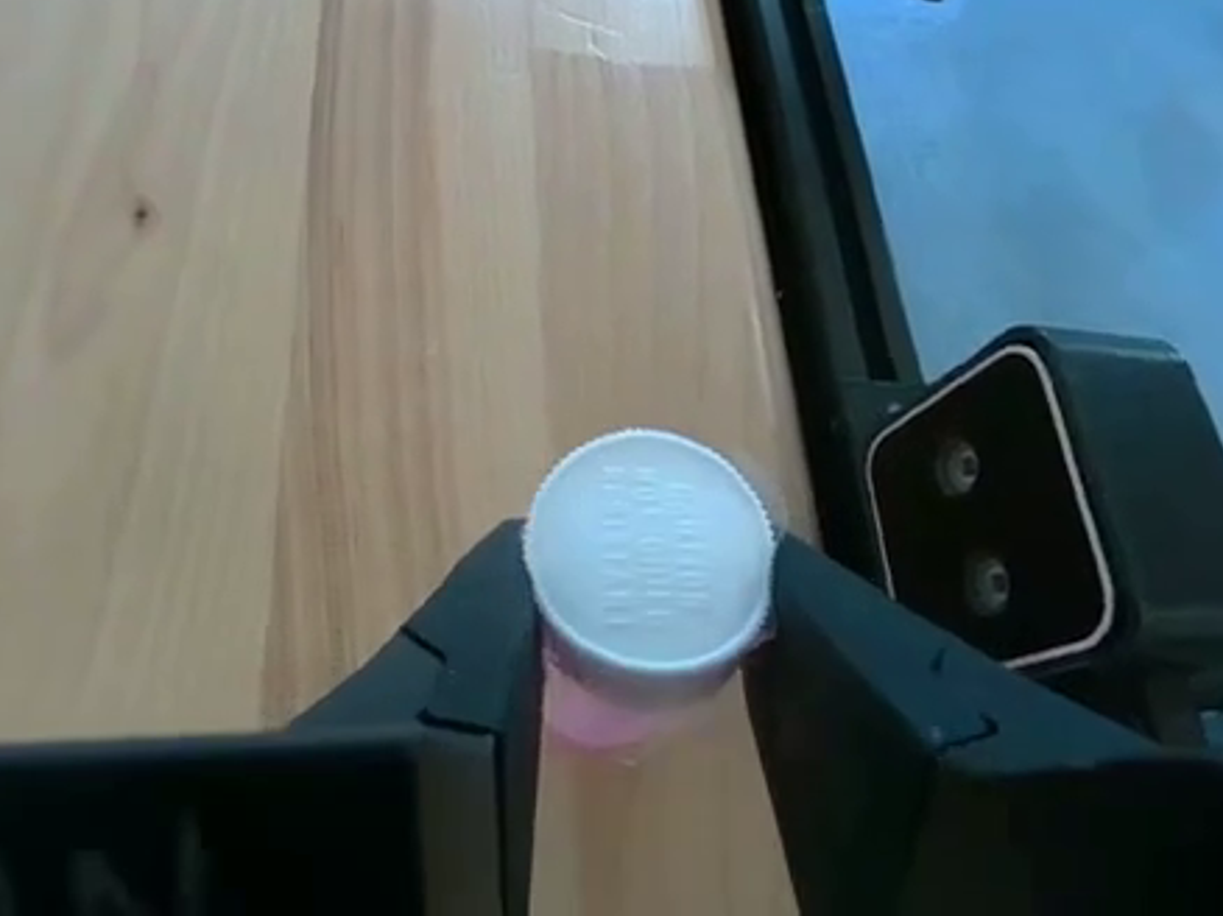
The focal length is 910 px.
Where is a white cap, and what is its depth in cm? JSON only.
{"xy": [649, 537], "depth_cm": 9.3}
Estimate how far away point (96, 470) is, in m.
0.149
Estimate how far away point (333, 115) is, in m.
0.192
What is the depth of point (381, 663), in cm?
7.2
